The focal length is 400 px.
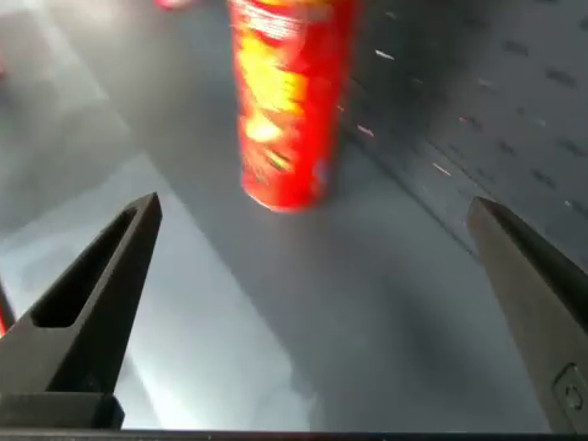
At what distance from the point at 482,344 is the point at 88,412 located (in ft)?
0.93

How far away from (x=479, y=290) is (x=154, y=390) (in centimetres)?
24.0

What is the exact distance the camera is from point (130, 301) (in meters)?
0.10

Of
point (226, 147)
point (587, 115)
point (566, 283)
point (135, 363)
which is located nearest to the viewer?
point (566, 283)

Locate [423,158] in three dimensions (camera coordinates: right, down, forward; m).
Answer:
(0.095, -0.045, 0.295)

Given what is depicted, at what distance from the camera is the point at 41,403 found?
0.199 feet

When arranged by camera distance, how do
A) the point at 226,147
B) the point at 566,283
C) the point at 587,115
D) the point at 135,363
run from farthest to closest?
1. the point at 226,147
2. the point at 135,363
3. the point at 587,115
4. the point at 566,283

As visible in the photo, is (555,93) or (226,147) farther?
(226,147)

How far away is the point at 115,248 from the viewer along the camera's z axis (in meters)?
0.10

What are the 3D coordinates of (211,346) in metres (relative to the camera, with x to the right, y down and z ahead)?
(-0.057, 0.087, 0.277)

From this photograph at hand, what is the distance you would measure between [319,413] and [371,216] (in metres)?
0.15

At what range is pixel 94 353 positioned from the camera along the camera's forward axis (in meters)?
0.08

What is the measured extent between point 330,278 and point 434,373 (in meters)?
0.10

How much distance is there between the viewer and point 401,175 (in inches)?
12.85

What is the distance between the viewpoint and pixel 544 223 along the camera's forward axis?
240 millimetres

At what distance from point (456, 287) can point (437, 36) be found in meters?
0.18

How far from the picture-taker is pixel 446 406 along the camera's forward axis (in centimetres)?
26.5

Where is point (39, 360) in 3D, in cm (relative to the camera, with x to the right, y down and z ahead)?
(-4.4, 2.4, 6.8)

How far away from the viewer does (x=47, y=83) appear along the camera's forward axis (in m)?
0.37

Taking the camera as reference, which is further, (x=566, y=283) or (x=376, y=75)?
(x=376, y=75)

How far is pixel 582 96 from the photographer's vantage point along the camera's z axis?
0.611 feet

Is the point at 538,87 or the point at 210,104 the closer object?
the point at 538,87

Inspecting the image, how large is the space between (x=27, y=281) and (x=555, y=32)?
13.68 inches
